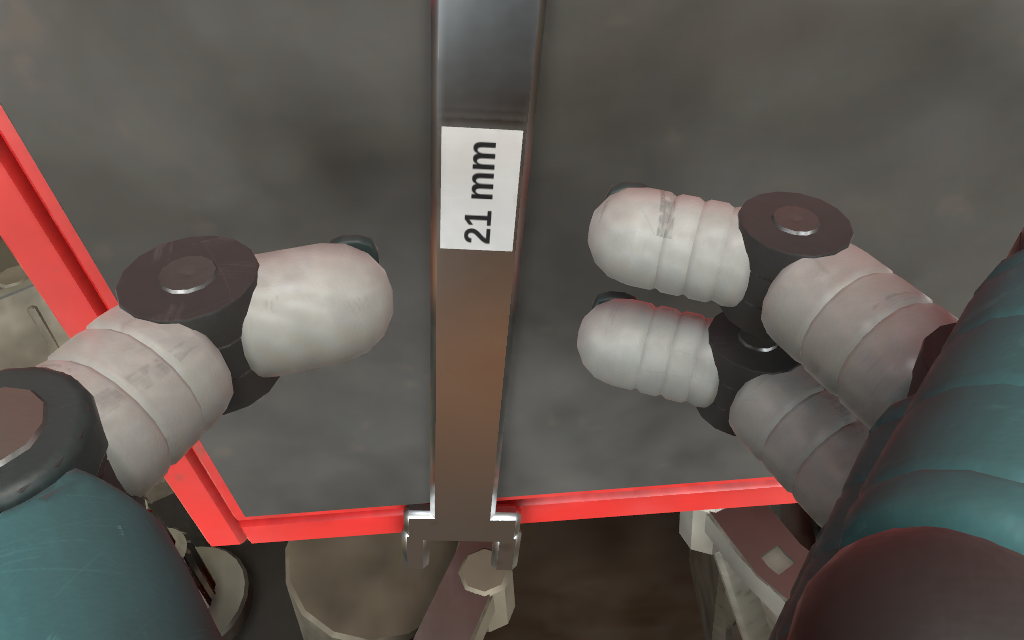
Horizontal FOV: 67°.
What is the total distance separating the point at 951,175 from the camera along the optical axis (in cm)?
16.8

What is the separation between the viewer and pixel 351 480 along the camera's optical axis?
9.37 inches

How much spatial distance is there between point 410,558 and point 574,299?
12.2 centimetres

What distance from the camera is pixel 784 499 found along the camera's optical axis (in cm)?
25.3

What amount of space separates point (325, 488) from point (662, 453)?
0.104 meters

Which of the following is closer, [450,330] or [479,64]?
[479,64]

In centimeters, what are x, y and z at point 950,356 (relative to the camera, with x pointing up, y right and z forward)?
(-0.3, 3.7, 6.5)

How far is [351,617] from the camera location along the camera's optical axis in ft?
1.177

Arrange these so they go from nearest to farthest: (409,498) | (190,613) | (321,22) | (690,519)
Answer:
1. (190,613)
2. (321,22)
3. (409,498)
4. (690,519)

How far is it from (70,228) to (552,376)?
12.1 cm

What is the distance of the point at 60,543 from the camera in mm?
81

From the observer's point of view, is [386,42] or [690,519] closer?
[386,42]

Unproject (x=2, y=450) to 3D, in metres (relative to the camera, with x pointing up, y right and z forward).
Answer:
(-0.015, -0.059, 0.090)

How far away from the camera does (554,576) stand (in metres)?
0.940

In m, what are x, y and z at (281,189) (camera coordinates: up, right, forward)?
(0.028, -0.049, 0.167)

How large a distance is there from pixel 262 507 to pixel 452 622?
0.137m

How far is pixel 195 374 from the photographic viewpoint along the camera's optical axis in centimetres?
10.9

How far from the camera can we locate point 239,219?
0.564 ft

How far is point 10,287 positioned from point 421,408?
0.458m

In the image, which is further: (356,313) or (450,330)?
(450,330)

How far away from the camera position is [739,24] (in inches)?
5.70

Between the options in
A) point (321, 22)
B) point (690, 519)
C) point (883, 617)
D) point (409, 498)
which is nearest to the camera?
point (883, 617)

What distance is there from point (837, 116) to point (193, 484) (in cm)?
20.6
